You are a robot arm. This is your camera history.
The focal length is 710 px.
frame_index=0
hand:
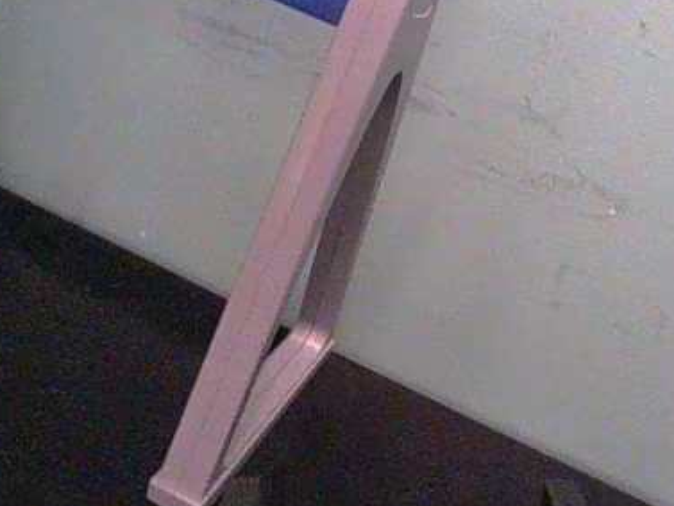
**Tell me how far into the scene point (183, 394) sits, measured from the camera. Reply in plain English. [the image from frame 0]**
Around 36.8 cm.

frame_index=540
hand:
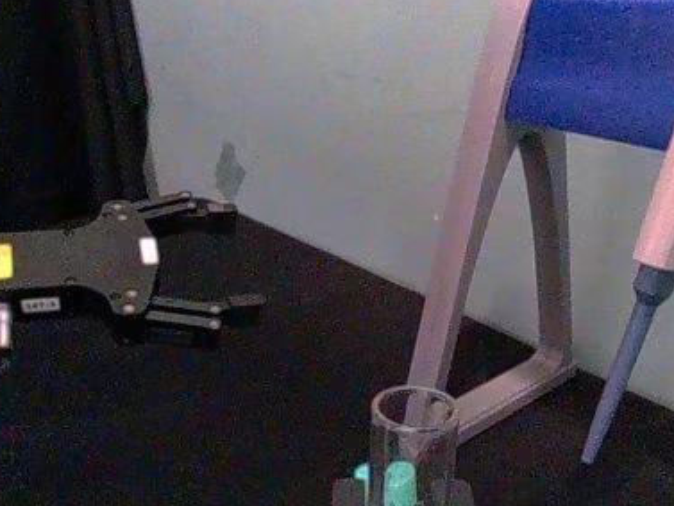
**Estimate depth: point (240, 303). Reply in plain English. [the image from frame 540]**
Close to 36.7 cm.

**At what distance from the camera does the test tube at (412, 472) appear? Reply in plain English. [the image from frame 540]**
About 13.2 cm from the camera.

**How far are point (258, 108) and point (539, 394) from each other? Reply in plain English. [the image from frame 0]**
Roughly 24.3 cm.

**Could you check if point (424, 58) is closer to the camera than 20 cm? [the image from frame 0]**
no

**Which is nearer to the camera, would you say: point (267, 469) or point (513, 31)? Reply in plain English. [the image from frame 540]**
That would be point (513, 31).

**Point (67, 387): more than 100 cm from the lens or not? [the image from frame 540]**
no

